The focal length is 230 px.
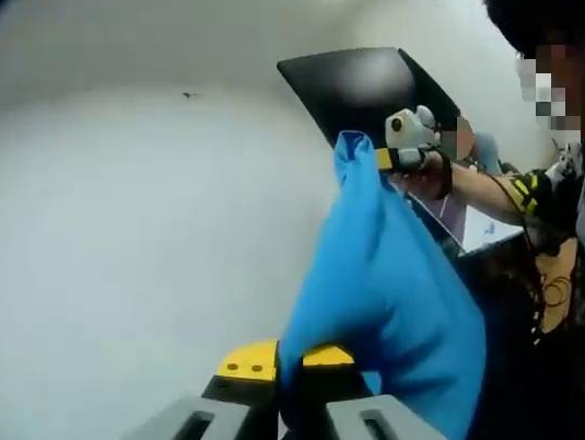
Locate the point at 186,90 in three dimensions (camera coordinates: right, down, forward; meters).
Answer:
(-0.693, -0.884, 1.257)

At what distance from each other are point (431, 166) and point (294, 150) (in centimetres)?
131.9

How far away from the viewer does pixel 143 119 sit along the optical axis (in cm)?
87.4

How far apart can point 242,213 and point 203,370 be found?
24.42 inches

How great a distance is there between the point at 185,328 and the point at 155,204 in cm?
43.4

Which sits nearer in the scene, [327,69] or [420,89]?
[327,69]

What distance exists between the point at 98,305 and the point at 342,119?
75.1 centimetres

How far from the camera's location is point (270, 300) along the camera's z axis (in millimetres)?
790

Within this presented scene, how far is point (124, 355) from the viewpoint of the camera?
1.250ft

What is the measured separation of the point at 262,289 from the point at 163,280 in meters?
0.354

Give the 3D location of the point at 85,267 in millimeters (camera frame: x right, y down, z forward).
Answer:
(-554, 116, 426)

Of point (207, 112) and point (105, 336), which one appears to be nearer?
point (105, 336)

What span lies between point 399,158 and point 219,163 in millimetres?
917

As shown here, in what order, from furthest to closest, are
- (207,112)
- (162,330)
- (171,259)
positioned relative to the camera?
(207,112) > (171,259) > (162,330)

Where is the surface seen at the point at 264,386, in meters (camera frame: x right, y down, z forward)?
(-0.009, 0.058, 0.065)

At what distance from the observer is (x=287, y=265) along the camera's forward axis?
939 millimetres

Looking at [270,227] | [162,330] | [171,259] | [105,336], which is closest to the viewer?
[105,336]

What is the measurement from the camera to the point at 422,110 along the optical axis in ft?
0.999

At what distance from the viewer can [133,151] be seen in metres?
0.751

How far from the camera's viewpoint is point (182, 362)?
474 mm

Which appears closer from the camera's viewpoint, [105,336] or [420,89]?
[105,336]

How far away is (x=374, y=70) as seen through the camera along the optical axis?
0.563 m

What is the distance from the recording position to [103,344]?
14.06 inches
